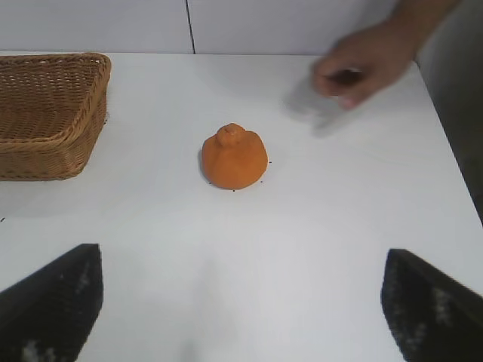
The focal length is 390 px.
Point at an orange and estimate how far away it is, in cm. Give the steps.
Location: (235, 157)
Endpoints: (207, 179), (259, 138)
Apparent span = √((259 − 207)² + (179 − 138)²) = 66 px
Real span ≈ 8.1 cm
Distance from the camera = focal length × real span / apparent span = 390 × 8.1 / 66 = 47.9 cm
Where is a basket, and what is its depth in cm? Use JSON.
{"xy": [45, 151], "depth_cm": 43.3}
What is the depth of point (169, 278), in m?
0.384
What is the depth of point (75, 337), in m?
0.104
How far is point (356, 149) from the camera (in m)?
0.523
